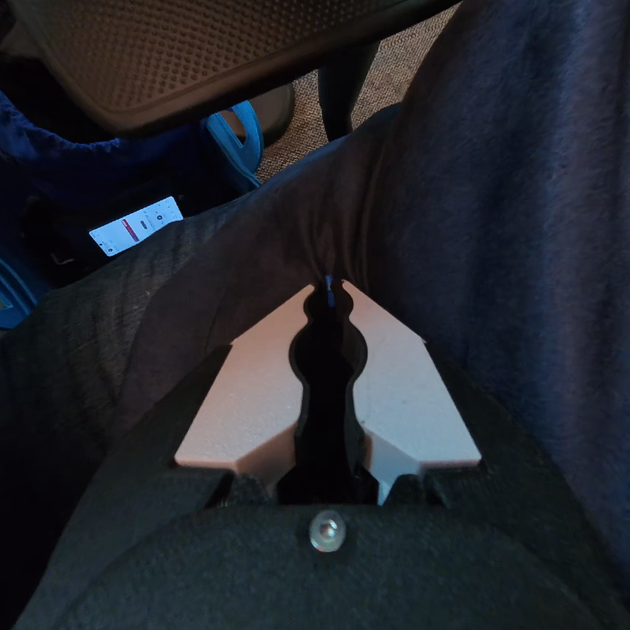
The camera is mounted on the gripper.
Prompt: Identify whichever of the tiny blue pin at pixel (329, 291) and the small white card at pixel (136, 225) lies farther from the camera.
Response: The farther one is the small white card.

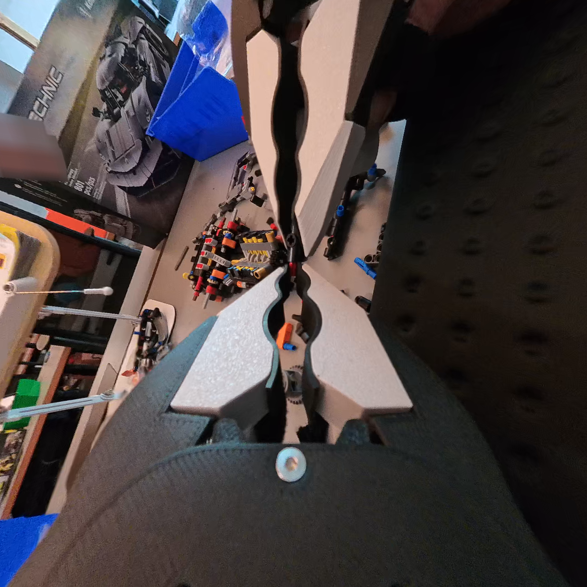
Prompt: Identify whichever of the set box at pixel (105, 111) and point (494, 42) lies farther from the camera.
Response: The farther one is the set box at pixel (105, 111).

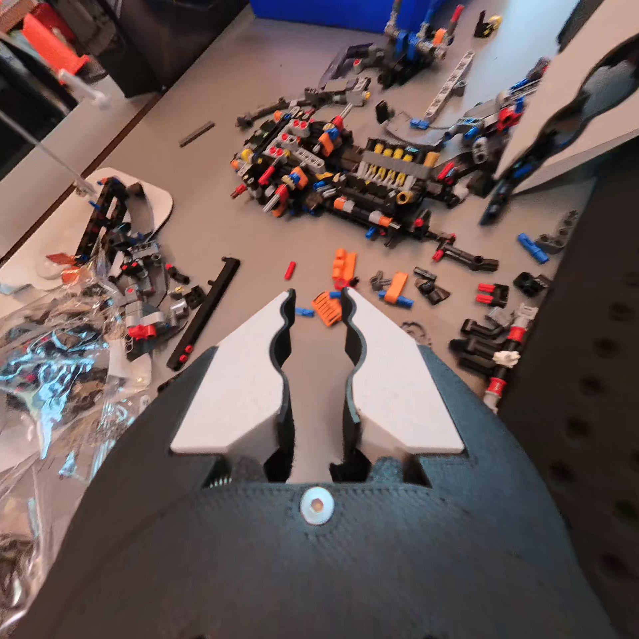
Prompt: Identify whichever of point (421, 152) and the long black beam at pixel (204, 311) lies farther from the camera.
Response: The farther one is the long black beam at pixel (204, 311).

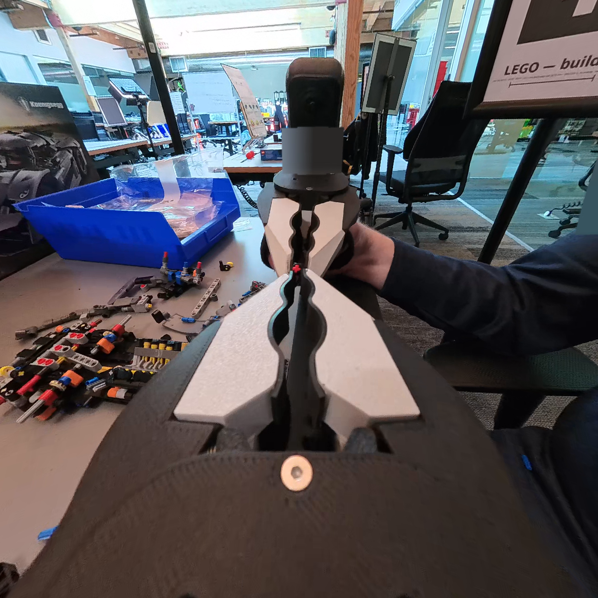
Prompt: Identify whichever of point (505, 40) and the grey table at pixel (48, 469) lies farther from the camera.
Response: The farther one is point (505, 40).

